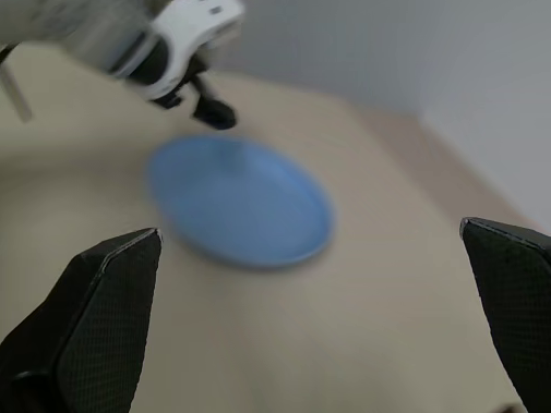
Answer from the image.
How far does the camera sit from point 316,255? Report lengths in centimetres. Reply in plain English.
From where the picture was taken, point 316,255 is about 43.2 cm away.
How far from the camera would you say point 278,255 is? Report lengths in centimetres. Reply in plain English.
Looking through the camera, point 278,255 is about 38.9 cm away.
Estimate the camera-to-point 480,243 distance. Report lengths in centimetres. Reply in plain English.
In this image, the depth of point 480,243 is roughly 9.4 cm.
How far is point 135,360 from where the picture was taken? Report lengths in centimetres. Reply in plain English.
Measured from the camera, point 135,360 is 8.2 cm away.
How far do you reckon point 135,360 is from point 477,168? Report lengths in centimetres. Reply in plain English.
Straight-line distance, point 135,360 to point 477,168: 77.4 cm.
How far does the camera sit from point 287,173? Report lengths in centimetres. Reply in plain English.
The depth of point 287,173 is 50.1 cm.
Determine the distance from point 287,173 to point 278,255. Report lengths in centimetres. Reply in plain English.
The distance of point 287,173 from point 278,255 is about 13.9 cm.
